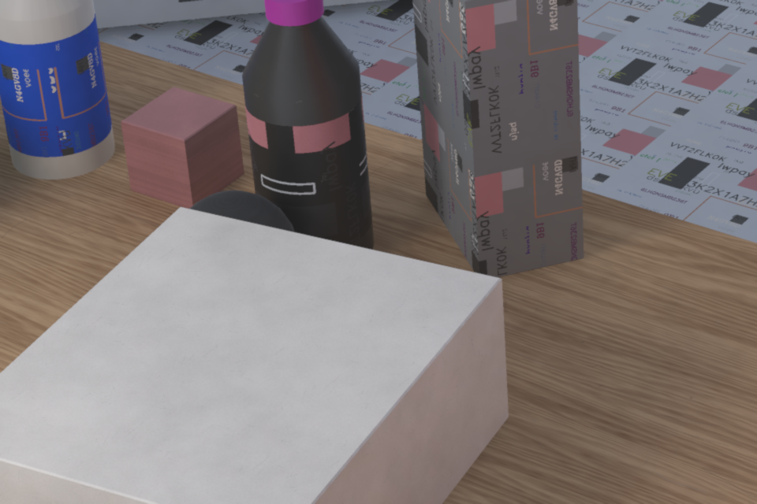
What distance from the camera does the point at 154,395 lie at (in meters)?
1.006

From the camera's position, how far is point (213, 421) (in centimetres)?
98.7

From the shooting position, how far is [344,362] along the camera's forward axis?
101.8 cm

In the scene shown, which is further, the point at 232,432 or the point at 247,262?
the point at 247,262

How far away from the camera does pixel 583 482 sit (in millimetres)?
1065

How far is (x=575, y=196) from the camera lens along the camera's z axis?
3.947 feet

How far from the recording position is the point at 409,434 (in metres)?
1.008

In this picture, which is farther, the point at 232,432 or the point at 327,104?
the point at 327,104

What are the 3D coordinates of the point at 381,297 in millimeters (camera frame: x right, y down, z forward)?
(1, 21, 1060)

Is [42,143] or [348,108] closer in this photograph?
[348,108]

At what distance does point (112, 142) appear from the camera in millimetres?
1355

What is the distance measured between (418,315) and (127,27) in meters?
2.204

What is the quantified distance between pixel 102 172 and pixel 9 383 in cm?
33.5

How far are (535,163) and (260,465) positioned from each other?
0.294 m

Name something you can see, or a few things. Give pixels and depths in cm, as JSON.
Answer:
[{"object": "block", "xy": [183, 147], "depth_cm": 127.3}]

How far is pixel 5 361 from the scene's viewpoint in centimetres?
118.1

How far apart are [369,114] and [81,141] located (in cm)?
161.7

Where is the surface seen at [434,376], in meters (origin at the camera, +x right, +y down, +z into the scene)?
(0.025, 0.056, 1.020)
